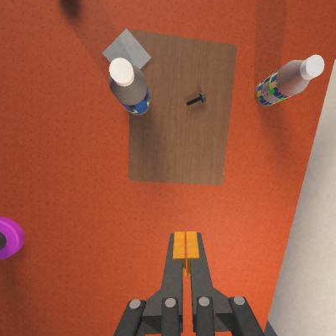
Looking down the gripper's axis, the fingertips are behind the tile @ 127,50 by 34.8cm.
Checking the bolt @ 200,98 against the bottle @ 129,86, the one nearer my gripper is the bottle.
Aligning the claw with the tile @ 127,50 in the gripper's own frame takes 10.9cm left and 19.8cm up.
